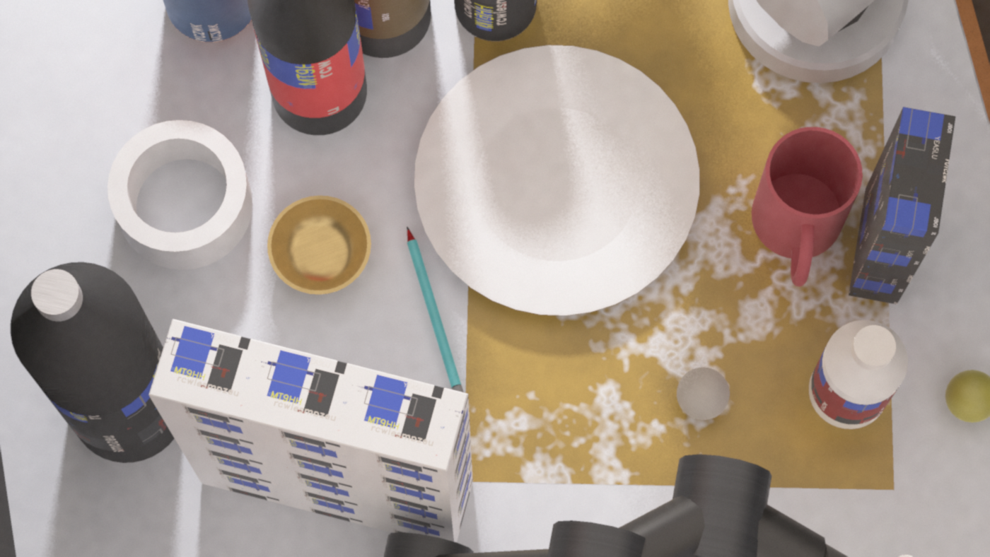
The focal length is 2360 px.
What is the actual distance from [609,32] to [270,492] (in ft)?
1.512

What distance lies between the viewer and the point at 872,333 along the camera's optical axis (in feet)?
5.505

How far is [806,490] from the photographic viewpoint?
1.780 metres

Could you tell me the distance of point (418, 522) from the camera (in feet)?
5.571

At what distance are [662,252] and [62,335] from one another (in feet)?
1.653

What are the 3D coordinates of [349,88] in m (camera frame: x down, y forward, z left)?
(-0.145, 1.799, 0.111)

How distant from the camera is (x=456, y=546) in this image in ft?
5.417

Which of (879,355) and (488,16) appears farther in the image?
(488,16)

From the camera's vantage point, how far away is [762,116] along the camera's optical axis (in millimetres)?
1866

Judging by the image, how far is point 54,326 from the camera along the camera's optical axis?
59.96 inches

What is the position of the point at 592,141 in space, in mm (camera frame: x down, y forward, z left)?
(-107, 1856, -77)

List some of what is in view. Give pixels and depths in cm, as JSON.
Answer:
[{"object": "ball", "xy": [969, 396], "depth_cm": 176.2}]

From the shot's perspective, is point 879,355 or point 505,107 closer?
point 879,355

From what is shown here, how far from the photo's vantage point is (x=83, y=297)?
1.518 meters

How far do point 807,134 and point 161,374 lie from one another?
21.15 inches

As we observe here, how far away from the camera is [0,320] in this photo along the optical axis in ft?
5.970

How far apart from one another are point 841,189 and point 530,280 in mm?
249
